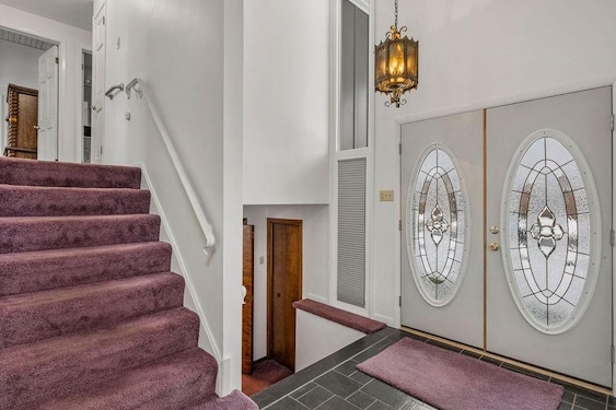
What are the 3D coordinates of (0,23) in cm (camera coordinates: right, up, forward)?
(-398, 235, 434)

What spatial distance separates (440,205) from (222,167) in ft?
6.97

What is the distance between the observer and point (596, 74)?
7.55ft

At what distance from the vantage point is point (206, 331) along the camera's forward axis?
1.98m

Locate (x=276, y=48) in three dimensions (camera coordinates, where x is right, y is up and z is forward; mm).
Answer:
(-309, 1529, 3261)

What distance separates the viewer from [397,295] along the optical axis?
339cm

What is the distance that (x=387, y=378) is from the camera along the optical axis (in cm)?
245

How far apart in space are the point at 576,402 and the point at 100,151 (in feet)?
17.5

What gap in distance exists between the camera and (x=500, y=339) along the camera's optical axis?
9.08 ft

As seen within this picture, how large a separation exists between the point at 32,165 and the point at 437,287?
3428mm

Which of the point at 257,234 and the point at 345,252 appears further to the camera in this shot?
the point at 257,234

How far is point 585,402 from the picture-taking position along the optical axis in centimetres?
218

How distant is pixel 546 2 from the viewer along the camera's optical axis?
2.51m

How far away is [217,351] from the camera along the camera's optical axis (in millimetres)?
1902

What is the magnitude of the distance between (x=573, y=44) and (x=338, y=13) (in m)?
2.36

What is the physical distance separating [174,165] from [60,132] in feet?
12.2

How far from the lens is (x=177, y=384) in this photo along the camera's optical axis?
1.69 m

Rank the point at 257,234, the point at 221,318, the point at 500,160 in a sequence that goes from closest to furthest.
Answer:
the point at 221,318 → the point at 500,160 → the point at 257,234

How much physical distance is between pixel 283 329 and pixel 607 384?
3.39m

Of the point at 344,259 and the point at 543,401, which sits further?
the point at 344,259

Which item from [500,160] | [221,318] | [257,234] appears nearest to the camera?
[221,318]

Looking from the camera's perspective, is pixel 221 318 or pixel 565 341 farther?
pixel 565 341

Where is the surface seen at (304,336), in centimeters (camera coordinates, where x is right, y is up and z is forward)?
(-4, -160, 409)
